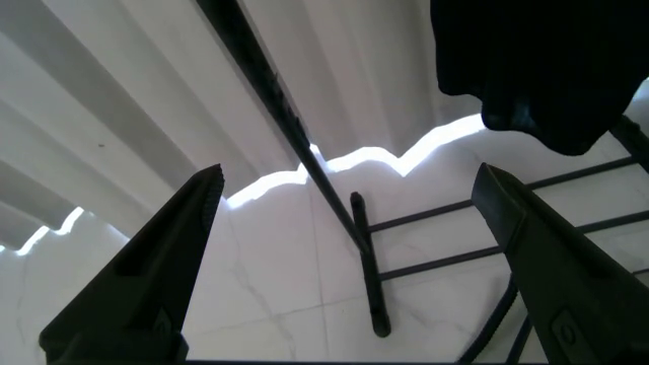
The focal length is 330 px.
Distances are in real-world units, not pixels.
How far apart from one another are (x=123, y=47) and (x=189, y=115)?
0.216 m

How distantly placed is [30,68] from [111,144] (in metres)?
0.237

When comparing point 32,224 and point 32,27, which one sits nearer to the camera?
point 32,27

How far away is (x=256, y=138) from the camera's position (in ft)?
3.236

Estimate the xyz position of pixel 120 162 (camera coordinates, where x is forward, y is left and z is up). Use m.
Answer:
(0.956, 0.581, 0.070)

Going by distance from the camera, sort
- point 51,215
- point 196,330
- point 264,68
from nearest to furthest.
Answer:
point 264,68, point 196,330, point 51,215

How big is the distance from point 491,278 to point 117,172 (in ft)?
3.435

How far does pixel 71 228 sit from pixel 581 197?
1710 millimetres

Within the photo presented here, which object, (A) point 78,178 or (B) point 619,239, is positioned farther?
(A) point 78,178

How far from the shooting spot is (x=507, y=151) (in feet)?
2.976

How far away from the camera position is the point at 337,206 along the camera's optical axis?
2.125ft

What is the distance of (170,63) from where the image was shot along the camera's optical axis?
78.8 cm

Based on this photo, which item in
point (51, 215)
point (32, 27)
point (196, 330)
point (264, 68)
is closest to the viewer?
point (264, 68)

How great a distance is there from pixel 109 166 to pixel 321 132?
632 millimetres

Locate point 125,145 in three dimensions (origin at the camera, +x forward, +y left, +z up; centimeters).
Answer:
(92.1, 54.5, 11.6)

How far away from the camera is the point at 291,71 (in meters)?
0.871

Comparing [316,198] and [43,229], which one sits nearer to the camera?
[316,198]

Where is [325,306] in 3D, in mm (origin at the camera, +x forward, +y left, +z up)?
(838, -10, -303)

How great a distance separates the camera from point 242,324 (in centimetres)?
88.0

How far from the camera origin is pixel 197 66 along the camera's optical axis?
800 mm

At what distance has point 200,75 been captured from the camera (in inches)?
32.25

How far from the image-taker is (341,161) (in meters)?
1.073

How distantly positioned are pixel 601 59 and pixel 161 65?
832 millimetres
